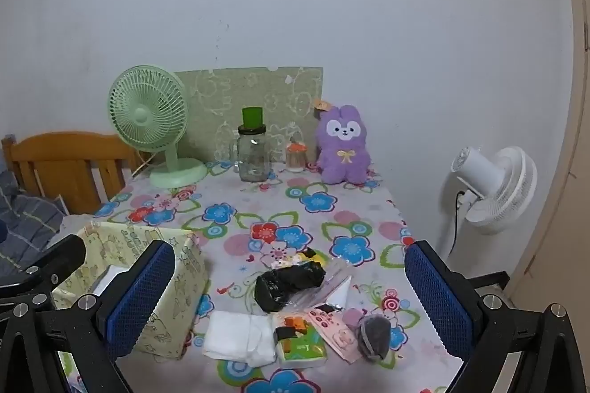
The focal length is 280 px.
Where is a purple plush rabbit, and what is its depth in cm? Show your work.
Position in the image: (345, 159)
Edge pixels: (318, 145), (365, 144)
Span in the image = sqrt((365 - 318)^2 + (145 - 144)^2) = 47 px
True span: about 12.3 cm
Distance from the camera = focal length * true span / span in the image = 280 * 12.3 / 47 = 73.3 cm
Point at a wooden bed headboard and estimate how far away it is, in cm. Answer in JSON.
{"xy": [63, 159], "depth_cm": 81.9}
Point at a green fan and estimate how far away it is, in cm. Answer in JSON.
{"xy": [147, 98], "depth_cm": 54.3}
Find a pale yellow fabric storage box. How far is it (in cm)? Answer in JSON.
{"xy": [112, 243], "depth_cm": 36.1}
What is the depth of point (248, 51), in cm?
71.9
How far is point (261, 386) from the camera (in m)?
0.231
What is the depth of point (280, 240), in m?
0.490
